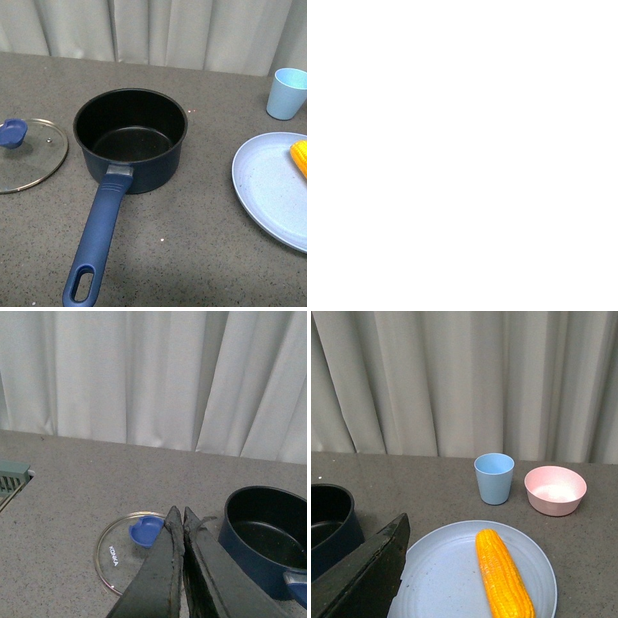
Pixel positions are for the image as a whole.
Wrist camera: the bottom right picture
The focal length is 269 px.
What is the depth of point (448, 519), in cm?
50.8
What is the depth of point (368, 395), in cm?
64.7
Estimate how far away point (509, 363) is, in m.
0.608
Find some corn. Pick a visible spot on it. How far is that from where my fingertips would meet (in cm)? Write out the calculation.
Where the fingertips would meet: pixel (512, 520), depth ≈ 10.0 cm
Corn: pixel (502, 573), depth ≈ 34.0 cm
Forward = object depth − fingertip depth = 34.0 − 10.0 = 24.0 cm
Right of the fingertips ≈ 0.5 cm
Down from the fingertips ≈ 12.3 cm
Straight-line distance = √(forward² + right² + down²) = √(24.0² + 0.5² + 12.3²) = 27.0 cm
